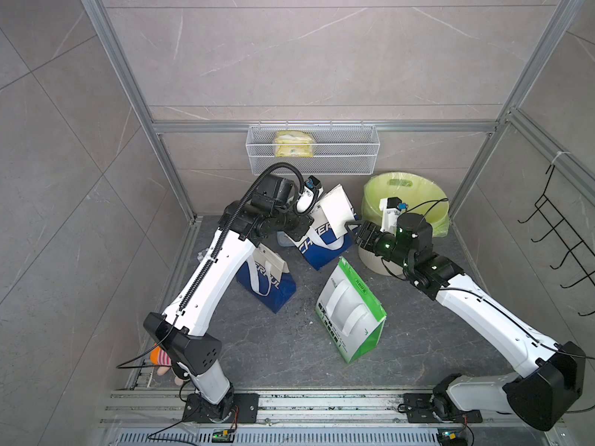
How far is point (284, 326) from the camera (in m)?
0.905
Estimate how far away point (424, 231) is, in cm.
53.5
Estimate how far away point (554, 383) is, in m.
0.384
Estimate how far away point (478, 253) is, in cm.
111.0
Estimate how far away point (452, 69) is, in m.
0.821
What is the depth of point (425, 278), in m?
0.539
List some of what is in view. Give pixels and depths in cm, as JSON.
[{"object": "yellow wet wipes pack", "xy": [288, 144], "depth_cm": 88.8}]
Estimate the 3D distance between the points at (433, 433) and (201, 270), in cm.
74.2
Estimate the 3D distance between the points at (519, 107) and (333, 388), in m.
1.054
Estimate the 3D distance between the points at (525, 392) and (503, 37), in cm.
89.4
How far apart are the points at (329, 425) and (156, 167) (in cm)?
103.3
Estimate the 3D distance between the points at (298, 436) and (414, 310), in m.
0.527
